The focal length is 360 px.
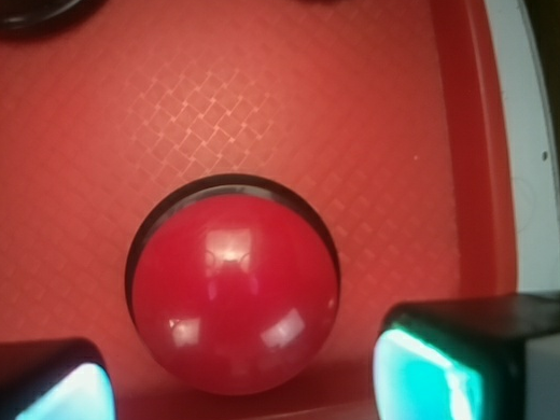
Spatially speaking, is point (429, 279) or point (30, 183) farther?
point (429, 279)

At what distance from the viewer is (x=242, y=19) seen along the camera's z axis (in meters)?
0.153

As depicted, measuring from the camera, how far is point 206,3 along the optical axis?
151mm

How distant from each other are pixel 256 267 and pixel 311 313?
26 millimetres

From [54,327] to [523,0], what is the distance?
0.270 m

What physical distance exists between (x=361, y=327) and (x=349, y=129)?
0.087 meters

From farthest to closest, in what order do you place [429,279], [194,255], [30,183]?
[429,279]
[30,183]
[194,255]

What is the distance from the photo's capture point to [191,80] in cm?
14.9

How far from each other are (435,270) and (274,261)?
0.283 feet

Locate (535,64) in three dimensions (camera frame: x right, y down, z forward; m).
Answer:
(0.126, -0.072, 0.176)

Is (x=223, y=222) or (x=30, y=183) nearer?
(x=223, y=222)

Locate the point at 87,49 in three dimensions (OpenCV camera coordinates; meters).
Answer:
(-0.080, -0.069, 0.143)

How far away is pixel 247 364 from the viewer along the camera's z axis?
0.382ft

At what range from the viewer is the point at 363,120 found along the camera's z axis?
6.27 inches

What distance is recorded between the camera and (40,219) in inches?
5.44

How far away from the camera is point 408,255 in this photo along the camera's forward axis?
0.529 feet

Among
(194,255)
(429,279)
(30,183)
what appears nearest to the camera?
(194,255)

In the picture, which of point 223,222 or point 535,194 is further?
point 535,194

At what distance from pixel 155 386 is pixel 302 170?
0.368 feet

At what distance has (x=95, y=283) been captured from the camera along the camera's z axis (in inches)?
5.54

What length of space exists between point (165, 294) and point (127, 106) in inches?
3.25

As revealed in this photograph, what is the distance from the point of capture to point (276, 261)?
0.117 m

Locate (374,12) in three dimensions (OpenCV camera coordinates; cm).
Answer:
(4.2, -8.8, 16.1)
